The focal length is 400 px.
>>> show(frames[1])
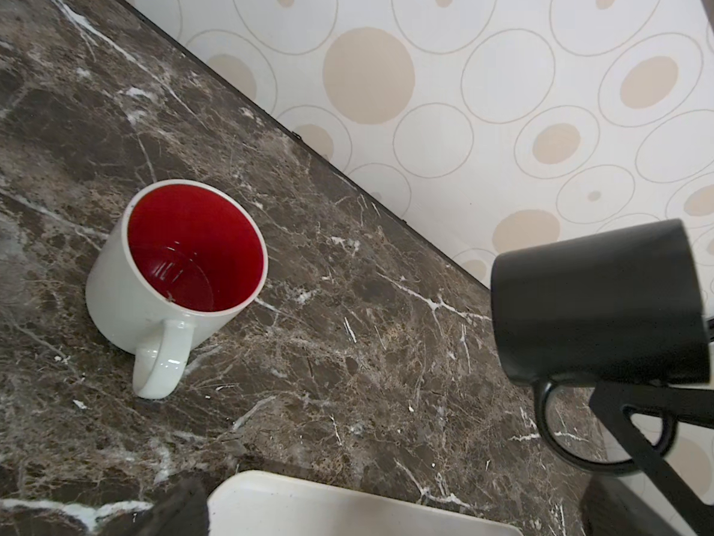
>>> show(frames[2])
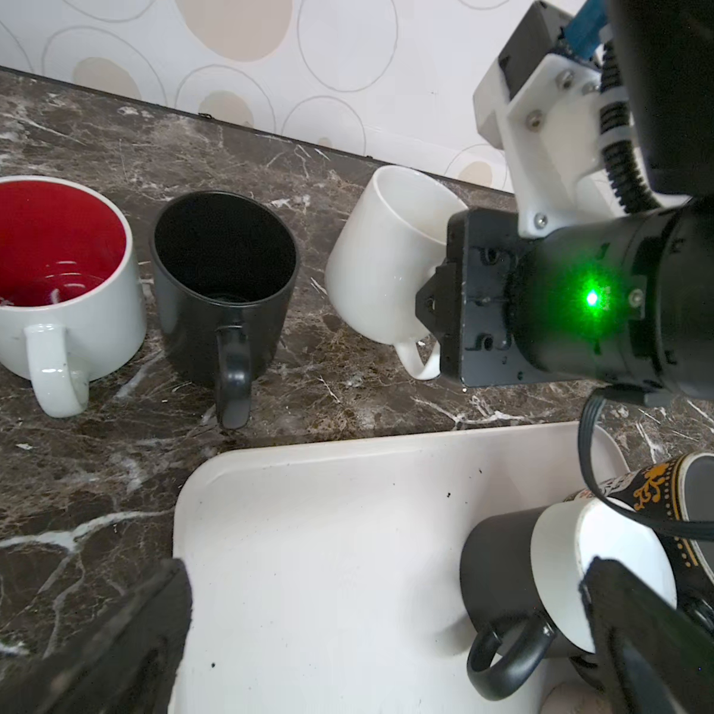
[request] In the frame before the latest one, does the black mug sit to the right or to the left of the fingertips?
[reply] Right.
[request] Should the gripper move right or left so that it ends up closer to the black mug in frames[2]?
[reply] Left.
